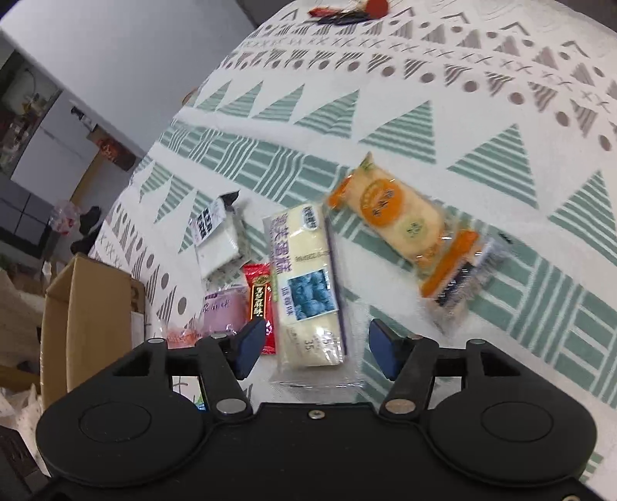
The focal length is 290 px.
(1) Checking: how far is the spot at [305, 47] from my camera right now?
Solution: Approximately 33.8 cm
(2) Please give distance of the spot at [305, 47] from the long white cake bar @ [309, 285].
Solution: Approximately 35.7 cm
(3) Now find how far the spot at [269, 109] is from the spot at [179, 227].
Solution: Approximately 17.4 cm
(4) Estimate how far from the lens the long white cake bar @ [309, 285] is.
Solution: Approximately 17.3 cm
